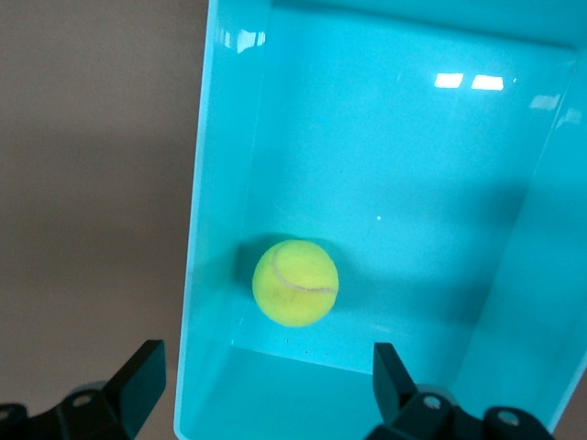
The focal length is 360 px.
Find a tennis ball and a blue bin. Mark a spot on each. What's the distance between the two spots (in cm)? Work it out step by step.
Tennis ball: at (295, 283), depth ~ 24.8 cm
Blue bin: at (206, 276), depth ~ 23.4 cm
Offset in the image plane ~ 5.9 cm
Depth offset = 24.8 - 23.4 = 1.4 cm
Straight-line distance = sqrt(offset in the image plane**2 + depth offset**2) = sqrt(5.9**2 + 1.4**2) = 6.1 cm
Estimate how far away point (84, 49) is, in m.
0.265
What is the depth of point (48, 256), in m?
0.318
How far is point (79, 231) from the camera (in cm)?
30.9
